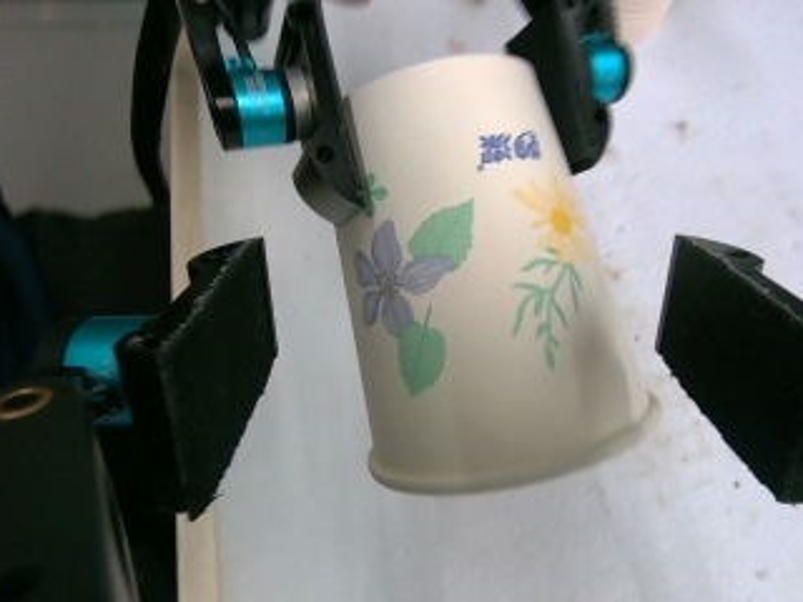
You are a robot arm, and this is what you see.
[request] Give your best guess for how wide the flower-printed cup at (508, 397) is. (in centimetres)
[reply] 5.3
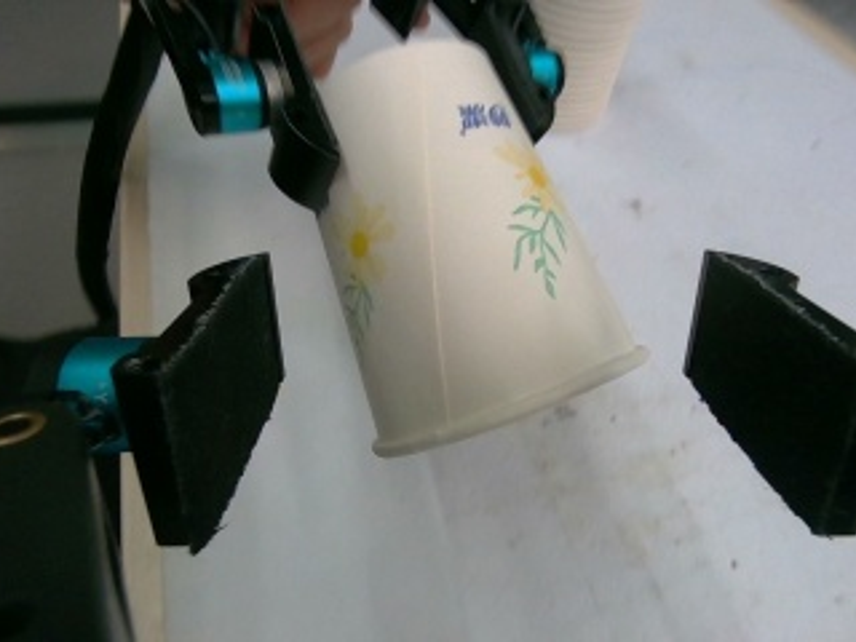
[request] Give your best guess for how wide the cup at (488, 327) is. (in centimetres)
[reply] 5.1
